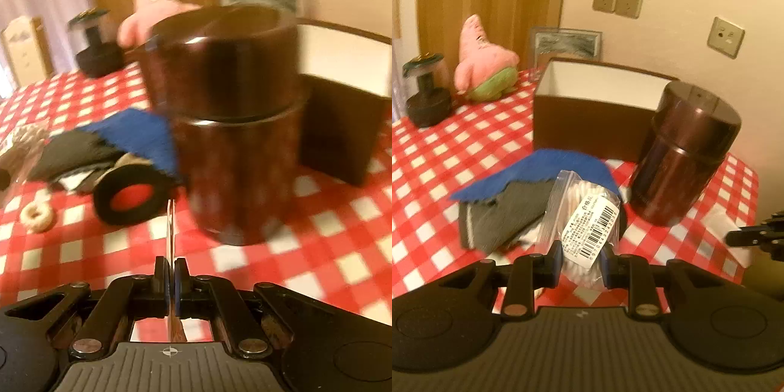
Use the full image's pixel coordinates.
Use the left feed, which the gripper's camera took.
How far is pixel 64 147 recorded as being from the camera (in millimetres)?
321

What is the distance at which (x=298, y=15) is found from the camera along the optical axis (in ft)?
1.671

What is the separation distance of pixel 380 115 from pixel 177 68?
193 millimetres

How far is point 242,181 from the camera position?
20.0cm

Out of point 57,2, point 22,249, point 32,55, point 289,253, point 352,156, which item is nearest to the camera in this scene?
point 289,253

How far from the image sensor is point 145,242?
0.278 m

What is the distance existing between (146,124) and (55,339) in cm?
28.5

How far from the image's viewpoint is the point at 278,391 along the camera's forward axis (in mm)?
47

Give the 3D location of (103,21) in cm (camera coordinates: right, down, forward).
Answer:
(-20.1, -40.0, 53.4)

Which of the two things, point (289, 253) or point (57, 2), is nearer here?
point (289, 253)

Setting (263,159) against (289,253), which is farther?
(289,253)

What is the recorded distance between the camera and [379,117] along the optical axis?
217 mm

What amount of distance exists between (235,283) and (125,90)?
444mm

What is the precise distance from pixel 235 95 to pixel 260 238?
0.463ft

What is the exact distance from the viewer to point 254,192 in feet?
0.682

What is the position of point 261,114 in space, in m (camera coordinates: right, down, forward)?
(0.039, -0.049, 0.161)

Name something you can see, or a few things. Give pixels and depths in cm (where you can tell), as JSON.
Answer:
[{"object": "thin flat clear sleeve", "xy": [170, 229]}, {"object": "checked tablecloth", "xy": [360, 237], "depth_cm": 24.3}]

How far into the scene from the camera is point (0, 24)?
3.578ft
